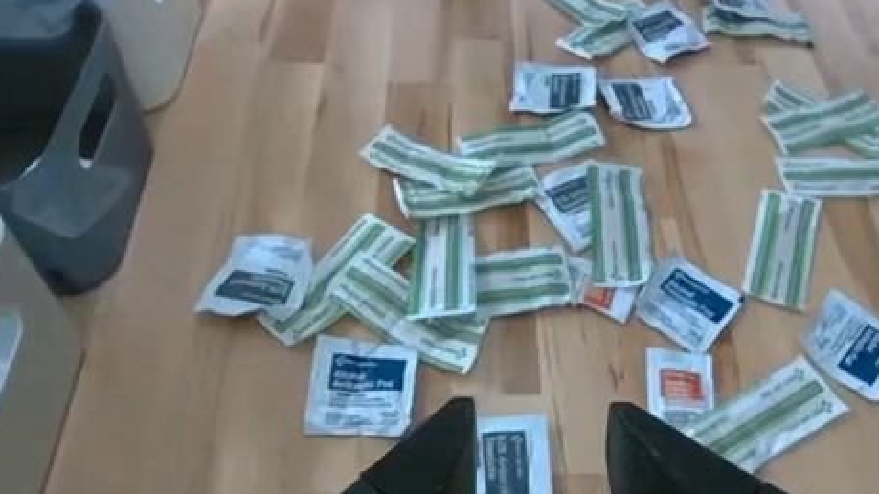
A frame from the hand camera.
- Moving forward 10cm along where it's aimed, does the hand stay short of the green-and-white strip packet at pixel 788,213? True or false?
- true
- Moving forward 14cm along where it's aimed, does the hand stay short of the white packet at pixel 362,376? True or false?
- true
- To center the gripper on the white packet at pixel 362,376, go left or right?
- left
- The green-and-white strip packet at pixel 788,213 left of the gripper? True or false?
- false
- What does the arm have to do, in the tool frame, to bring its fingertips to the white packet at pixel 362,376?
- 7.5cm left, 6.8cm down, 17.8cm forward
